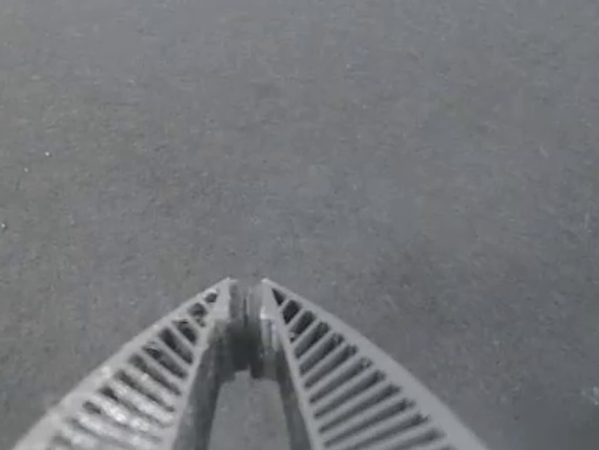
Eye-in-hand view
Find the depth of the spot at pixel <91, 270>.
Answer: In this image, the depth of the spot at pixel <91, 270> is roughly 0.240 metres.
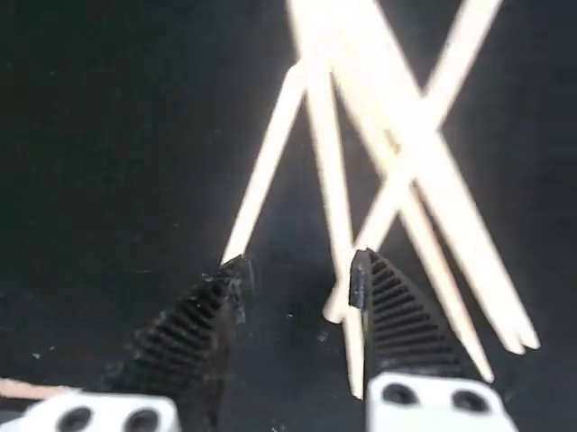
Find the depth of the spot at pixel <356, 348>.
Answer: In this image, the depth of the spot at pixel <356, 348> is roughly 0.165 metres.
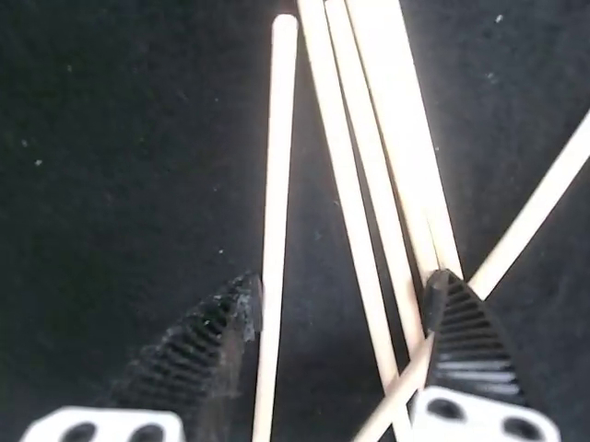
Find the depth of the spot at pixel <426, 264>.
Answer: In this image, the depth of the spot at pixel <426, 264> is roughly 0.125 metres.
